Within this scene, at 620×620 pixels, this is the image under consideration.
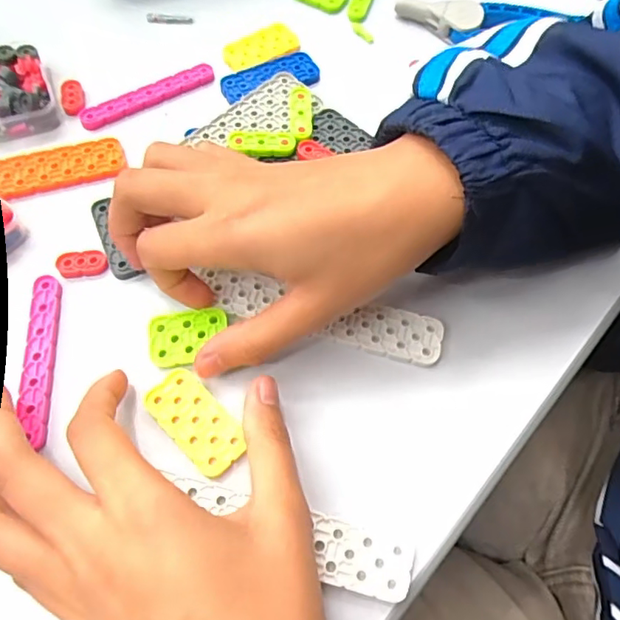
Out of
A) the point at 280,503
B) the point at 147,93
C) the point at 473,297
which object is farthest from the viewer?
the point at 147,93

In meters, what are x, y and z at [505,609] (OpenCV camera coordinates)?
(0.123, 0.188, 0.347)

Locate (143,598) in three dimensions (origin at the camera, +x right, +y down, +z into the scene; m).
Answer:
(-0.052, 0.090, 0.174)

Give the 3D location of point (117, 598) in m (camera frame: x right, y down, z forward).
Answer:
(-0.061, 0.092, 0.177)

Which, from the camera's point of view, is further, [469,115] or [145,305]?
[145,305]

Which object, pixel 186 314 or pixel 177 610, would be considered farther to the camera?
pixel 186 314

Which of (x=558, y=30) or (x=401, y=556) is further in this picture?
(x=558, y=30)

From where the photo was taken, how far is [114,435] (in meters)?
0.205

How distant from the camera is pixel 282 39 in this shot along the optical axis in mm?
367

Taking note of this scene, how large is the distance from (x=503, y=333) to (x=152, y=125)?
0.233 m

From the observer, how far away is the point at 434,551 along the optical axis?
9.11 inches

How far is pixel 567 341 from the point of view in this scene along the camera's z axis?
0.277 meters

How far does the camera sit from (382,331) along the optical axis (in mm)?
272

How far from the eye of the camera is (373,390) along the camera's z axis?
266 mm

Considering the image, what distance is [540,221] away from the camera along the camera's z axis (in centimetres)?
24.1

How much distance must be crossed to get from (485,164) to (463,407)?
11.5 centimetres

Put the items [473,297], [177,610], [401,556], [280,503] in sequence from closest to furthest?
[177,610]
[280,503]
[401,556]
[473,297]

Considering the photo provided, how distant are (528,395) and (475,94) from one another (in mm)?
142

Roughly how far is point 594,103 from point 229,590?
0.250 m

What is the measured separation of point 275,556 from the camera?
191 millimetres

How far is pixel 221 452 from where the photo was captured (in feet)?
0.791

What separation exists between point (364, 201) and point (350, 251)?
20mm

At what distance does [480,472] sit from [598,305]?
11.0 centimetres
